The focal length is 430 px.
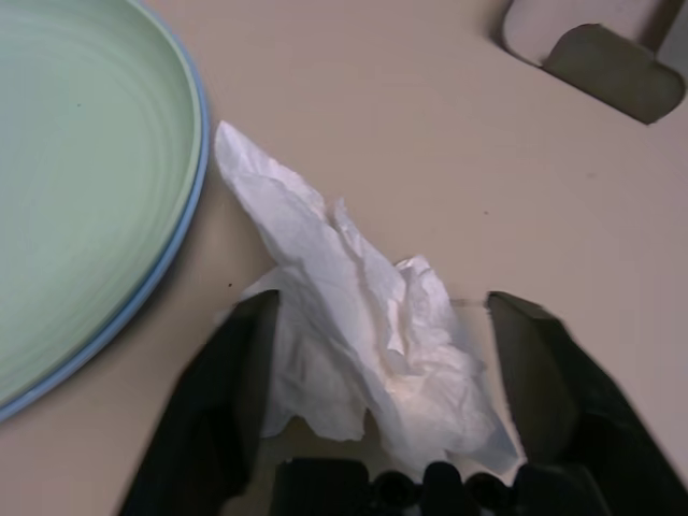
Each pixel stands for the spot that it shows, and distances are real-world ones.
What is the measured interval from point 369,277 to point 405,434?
0.147ft

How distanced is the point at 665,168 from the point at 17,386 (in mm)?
249

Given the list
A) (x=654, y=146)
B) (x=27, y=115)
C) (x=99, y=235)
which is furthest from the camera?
(x=654, y=146)

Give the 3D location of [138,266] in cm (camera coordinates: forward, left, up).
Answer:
(13.2, 6.6, -0.2)

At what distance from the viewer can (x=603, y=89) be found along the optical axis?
19.0 cm

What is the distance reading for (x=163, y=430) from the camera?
71 mm

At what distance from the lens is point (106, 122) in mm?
157

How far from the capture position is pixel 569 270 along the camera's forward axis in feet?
0.525

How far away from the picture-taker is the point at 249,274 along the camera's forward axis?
15.2 cm

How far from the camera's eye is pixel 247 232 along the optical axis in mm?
158

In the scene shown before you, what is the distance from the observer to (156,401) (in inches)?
5.26

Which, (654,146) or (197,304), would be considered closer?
(197,304)

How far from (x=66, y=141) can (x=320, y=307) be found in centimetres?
12.0

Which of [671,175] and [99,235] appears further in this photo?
[671,175]

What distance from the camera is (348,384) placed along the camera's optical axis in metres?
0.122

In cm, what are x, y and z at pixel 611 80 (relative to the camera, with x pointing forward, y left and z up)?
(18.6, -11.7, 8.0)

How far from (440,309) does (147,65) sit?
0.469 ft

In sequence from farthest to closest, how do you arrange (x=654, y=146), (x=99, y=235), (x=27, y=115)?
(x=654, y=146) → (x=27, y=115) → (x=99, y=235)

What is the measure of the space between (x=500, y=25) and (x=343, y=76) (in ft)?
0.287

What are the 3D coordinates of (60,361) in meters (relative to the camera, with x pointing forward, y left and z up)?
(0.117, 0.080, -0.028)

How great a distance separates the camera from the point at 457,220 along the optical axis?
0.165m

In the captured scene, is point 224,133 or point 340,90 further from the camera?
point 340,90

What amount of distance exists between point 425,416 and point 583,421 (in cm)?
4.8
